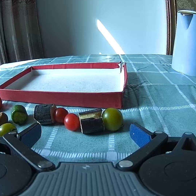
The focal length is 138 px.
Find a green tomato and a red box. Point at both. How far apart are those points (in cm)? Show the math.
Green tomato: pixel (112, 119), depth ≈ 19.0 cm
Red box: pixel (61, 99), depth ≈ 26.6 cm
Offset in the image plane ≈ 8.8 cm
Depth offset = 26.6 − 19.0 = 7.6 cm
Total distance = √(offset in the image plane² + depth offset²) = √(8.8² + 7.6²) = 11.6 cm
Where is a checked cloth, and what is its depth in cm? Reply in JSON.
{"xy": [169, 115], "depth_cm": 21.4}
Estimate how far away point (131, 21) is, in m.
0.954
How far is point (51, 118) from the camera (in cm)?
21.9
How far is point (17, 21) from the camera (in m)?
1.075
